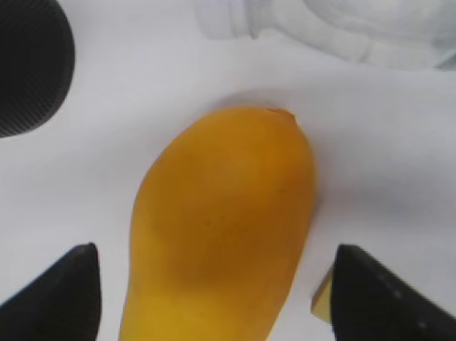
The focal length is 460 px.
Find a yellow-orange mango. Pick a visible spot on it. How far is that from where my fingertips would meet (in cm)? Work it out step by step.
Where the fingertips would meet: at (212, 275), depth ≈ 12.0 cm
Yellow-orange mango: at (225, 202), depth ≈ 14.9 cm
Ahead = object depth - fingertip depth = 14.9 - 12.0 = 2.9 cm
Right of the fingertips ≈ 0.5 cm
Down from the fingertips ≈ -1.7 cm
Total distance = √(ahead² + right² + down²) = √(2.9² + 0.5² + (-1.7)²) = 3.4 cm
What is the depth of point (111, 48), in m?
0.20
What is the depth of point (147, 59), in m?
0.20
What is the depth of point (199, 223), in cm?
15.1
